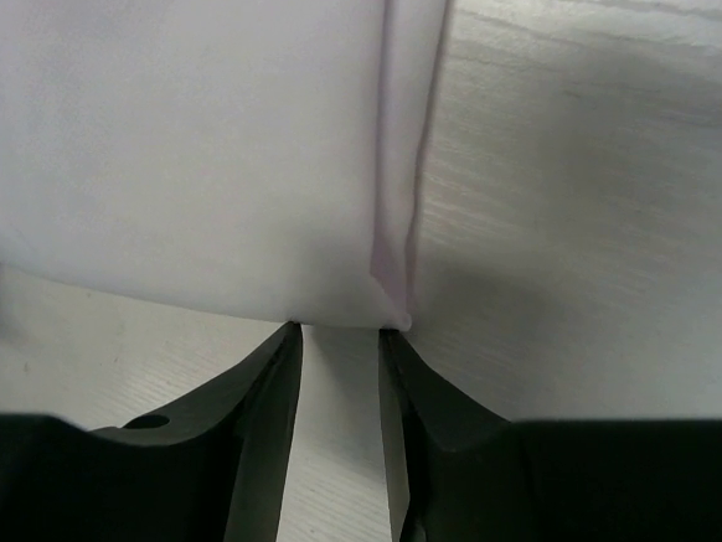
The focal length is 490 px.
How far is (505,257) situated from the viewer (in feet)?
0.411

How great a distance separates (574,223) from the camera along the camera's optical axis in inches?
4.56

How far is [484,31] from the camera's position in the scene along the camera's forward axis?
109mm

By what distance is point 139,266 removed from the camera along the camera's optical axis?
15.7 centimetres

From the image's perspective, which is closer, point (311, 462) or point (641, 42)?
point (641, 42)

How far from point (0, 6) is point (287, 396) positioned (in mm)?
143

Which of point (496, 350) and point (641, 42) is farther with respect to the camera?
point (496, 350)

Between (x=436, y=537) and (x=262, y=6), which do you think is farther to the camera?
(x=262, y=6)

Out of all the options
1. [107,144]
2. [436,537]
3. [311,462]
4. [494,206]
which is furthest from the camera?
[311,462]

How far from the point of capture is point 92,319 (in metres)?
0.201

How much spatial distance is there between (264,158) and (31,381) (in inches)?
7.76

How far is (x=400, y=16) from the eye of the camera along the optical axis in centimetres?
10.9

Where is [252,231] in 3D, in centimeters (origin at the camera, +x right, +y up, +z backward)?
(-3.1, 1.1, -13.8)

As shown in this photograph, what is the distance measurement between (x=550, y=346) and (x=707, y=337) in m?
0.035

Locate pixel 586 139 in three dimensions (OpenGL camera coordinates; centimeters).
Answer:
(5.0, 2.9, -10.9)

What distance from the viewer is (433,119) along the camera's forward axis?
11.9cm

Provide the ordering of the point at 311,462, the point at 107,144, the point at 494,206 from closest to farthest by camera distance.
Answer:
the point at 494,206, the point at 107,144, the point at 311,462

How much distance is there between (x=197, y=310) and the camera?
6.90 inches

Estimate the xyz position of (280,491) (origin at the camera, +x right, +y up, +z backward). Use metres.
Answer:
(-0.020, -0.055, -0.120)

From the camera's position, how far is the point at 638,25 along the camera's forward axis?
0.098 meters

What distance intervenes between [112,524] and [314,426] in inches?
5.20

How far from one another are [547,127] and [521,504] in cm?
9.6

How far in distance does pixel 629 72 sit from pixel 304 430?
0.147 meters
